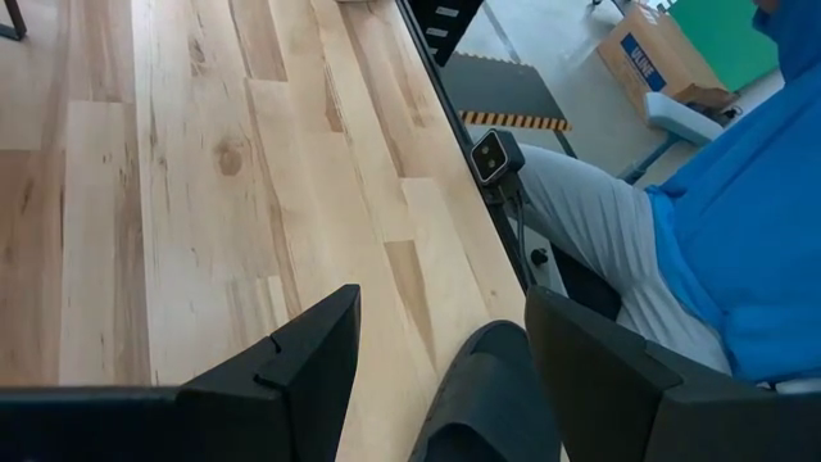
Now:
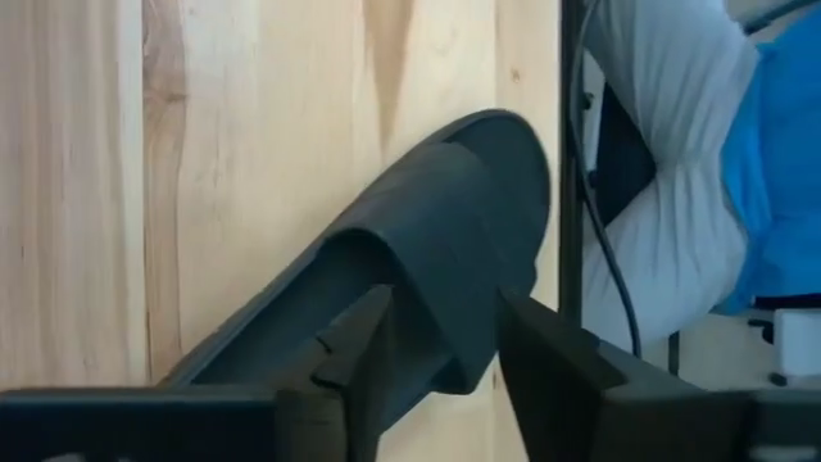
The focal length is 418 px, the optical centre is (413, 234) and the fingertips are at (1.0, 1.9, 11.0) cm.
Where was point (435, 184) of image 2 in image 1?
[478, 380]
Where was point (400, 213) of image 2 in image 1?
[470, 406]
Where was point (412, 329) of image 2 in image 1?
out of view
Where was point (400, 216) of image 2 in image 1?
[470, 408]
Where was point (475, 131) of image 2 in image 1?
[486, 340]
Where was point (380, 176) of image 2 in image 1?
[441, 386]
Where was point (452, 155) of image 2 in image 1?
[482, 362]
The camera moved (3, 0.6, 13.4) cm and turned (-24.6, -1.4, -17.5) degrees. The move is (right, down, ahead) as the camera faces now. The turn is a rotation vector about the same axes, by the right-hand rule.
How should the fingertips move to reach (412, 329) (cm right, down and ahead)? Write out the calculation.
Match in image 1: out of view, so can't triangulate
Depth ≈ 20.2 cm
Right of the camera = (x - centre x) × depth / focal length = (412 - 413) × 20.2 / 418 = 0.0 cm
Down from the camera = (y - centre y) × depth / focal length = (329 - 234) × 20.2 / 418 = 4.6 cm
Offset = (right, down, depth) - fingertips = (0.0, 4.6, 20.2) - (1.0, 1.9, 11.0) = (-1.0, 2.7, 9.2) cm
Between the fingers? no
